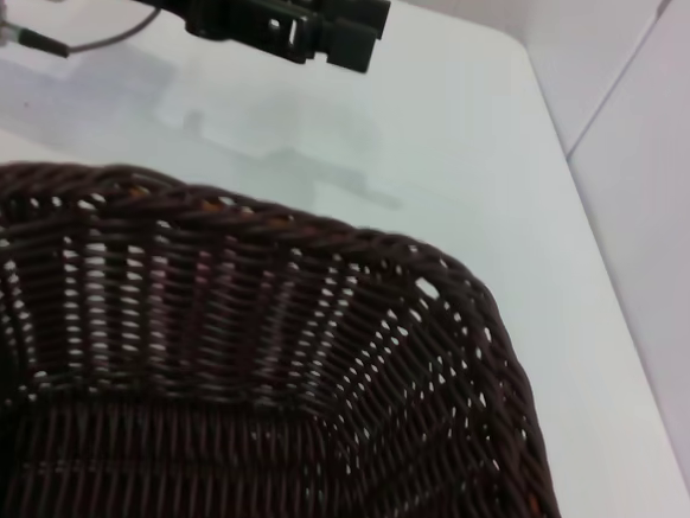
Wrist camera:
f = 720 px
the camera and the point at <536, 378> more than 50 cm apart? No.
